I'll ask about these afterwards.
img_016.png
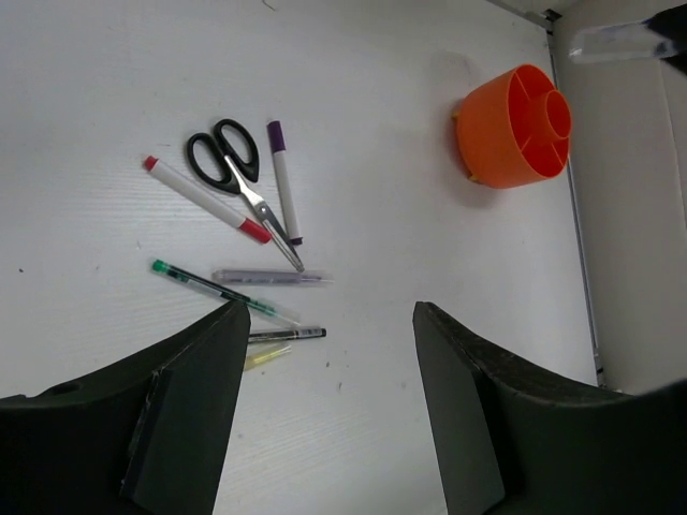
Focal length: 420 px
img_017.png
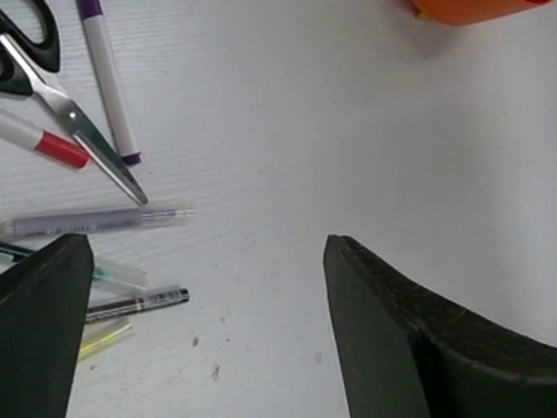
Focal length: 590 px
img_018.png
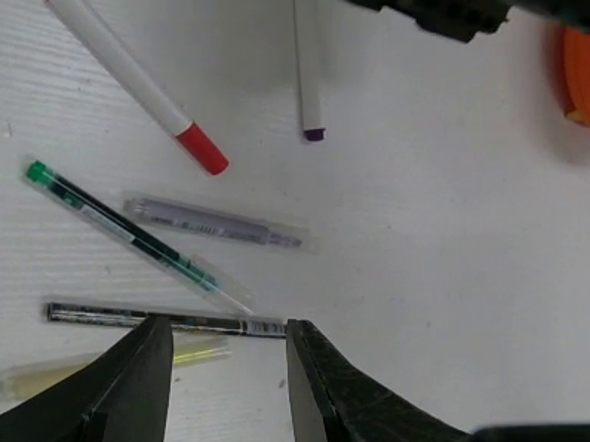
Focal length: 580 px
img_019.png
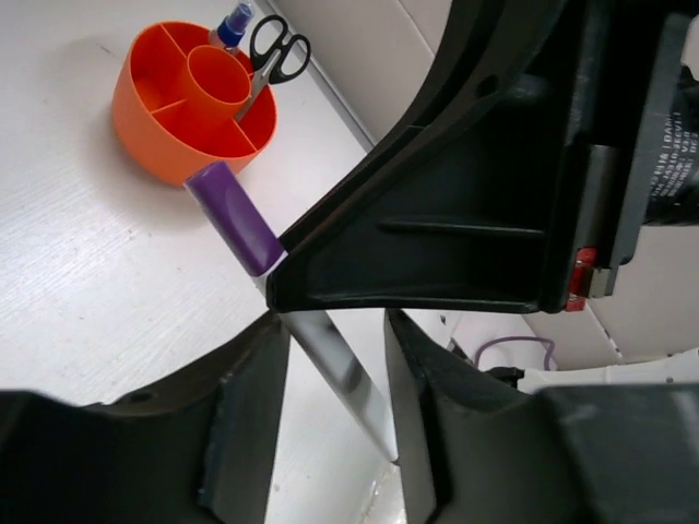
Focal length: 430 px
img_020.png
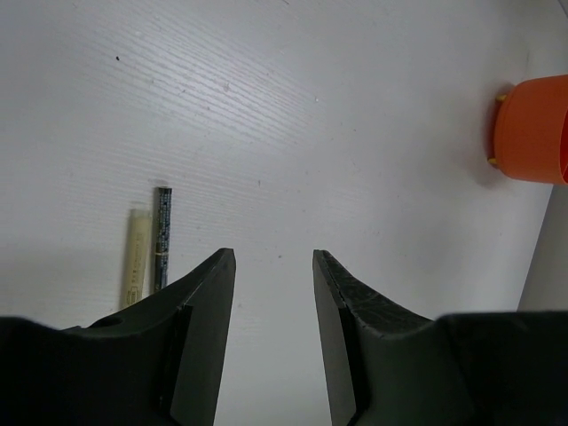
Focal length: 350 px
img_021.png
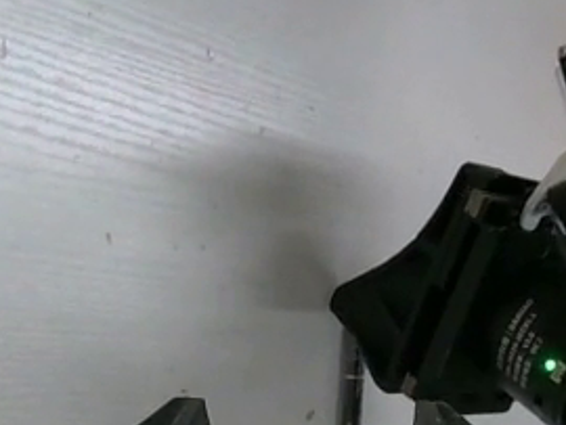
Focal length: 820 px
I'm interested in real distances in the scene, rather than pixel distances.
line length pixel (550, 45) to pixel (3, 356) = 37.2cm.
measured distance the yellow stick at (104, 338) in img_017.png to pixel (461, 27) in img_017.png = 43.0cm.
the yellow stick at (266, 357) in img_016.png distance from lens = 38.3cm.
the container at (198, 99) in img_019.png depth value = 38.5cm.
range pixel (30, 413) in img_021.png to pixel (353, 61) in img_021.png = 22.7cm.
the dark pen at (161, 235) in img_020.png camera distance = 25.4cm.
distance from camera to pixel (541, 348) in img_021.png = 27.9cm.
